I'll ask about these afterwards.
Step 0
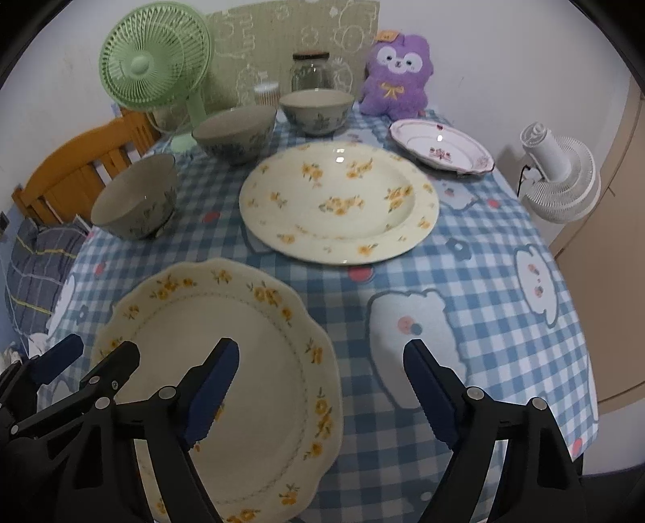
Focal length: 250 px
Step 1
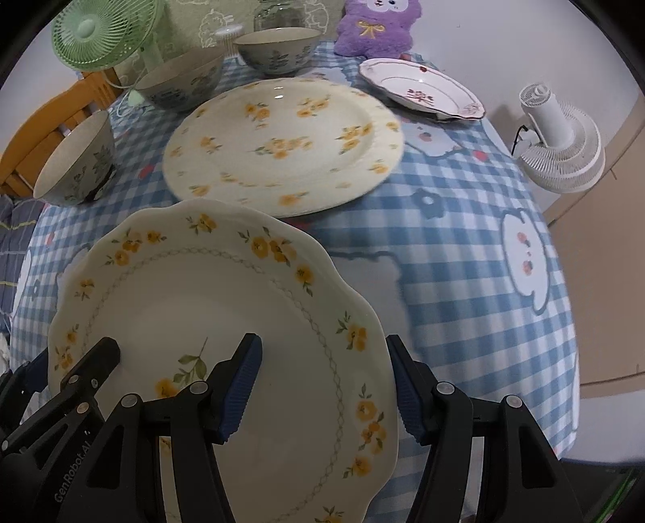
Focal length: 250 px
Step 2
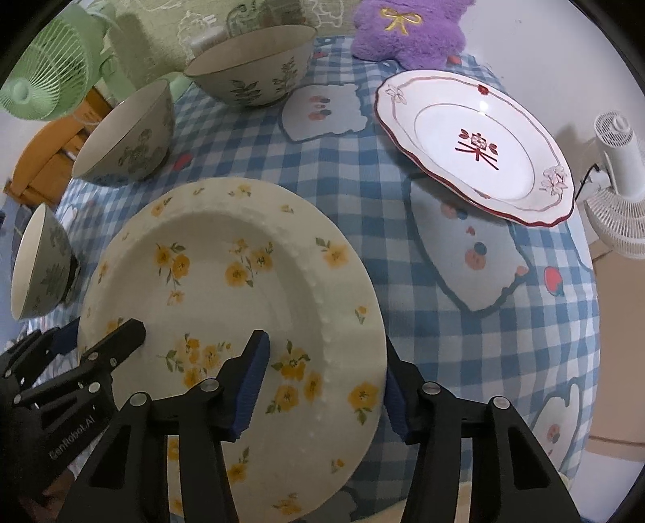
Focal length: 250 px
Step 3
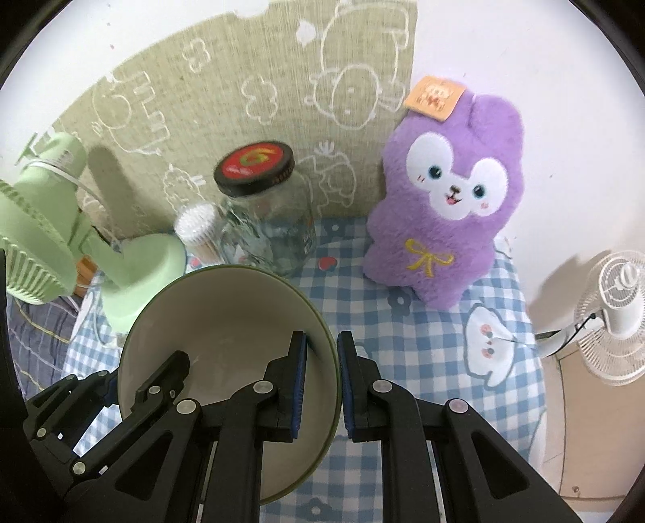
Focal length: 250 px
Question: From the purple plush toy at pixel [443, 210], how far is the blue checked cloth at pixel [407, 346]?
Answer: 13.6 cm

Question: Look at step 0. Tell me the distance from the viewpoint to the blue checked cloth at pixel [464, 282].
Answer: 21.1 cm

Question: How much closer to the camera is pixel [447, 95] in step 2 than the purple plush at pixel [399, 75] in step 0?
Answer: 17.7 cm

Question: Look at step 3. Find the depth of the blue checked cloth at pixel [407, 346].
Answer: 23.2 cm

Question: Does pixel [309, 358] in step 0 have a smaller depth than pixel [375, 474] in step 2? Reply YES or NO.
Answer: NO

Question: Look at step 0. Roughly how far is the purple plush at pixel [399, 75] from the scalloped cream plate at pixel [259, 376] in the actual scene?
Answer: 52.4 cm

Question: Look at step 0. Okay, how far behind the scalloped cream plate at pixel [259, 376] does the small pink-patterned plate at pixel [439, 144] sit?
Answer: 19.0 cm

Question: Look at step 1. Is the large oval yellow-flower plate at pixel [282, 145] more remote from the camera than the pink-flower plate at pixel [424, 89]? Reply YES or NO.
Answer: NO

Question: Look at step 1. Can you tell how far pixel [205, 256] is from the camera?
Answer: 12.9 cm

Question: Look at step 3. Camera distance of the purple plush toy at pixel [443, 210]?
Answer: 17.7 cm

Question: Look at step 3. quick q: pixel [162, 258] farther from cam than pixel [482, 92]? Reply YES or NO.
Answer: YES

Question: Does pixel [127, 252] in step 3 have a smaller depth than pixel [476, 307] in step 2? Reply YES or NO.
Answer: NO

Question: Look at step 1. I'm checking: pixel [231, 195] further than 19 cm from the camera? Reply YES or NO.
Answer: NO

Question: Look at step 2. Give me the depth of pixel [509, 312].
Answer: 12.1 cm

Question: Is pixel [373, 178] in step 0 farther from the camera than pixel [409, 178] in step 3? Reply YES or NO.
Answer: YES

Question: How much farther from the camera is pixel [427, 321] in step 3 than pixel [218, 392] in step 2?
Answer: 17.2 cm

